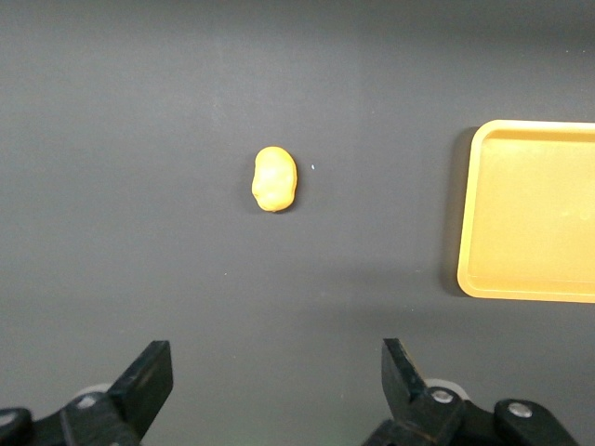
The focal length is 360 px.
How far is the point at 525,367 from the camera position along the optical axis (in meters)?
0.589

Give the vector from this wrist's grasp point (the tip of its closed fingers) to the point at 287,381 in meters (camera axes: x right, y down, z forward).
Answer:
(-0.011, 0.199, 0.444)

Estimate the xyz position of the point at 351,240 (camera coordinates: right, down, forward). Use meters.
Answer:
(0.081, 0.021, 0.568)

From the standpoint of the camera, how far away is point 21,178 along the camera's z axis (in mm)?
570

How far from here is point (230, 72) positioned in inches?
21.06

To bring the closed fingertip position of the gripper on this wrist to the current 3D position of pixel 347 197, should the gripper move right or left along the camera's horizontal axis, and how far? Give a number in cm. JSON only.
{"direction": "right", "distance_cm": 8.3}

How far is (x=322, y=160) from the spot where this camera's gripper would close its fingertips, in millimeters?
422

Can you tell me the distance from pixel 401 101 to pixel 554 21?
23.8cm

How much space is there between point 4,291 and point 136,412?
0.656m

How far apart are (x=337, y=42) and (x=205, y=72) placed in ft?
0.652

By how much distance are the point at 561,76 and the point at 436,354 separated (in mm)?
462

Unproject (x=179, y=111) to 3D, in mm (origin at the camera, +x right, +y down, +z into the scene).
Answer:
(-183, -175, 546)

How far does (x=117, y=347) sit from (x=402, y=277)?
491 mm

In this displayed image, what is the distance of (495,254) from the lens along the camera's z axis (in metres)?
0.560

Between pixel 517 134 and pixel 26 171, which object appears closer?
pixel 517 134

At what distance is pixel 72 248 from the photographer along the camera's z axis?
585 millimetres

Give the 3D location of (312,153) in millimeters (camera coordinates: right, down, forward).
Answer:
(19, -112, 549)

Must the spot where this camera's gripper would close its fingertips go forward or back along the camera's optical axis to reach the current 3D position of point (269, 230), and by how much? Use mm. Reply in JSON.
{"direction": "forward", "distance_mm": 405}

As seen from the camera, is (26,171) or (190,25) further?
(26,171)

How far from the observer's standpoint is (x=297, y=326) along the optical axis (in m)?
0.592

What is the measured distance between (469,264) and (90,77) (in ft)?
2.138

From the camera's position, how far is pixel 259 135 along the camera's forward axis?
21.56 inches

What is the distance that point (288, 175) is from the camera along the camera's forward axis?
52.5cm

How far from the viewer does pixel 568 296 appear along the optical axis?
544 millimetres
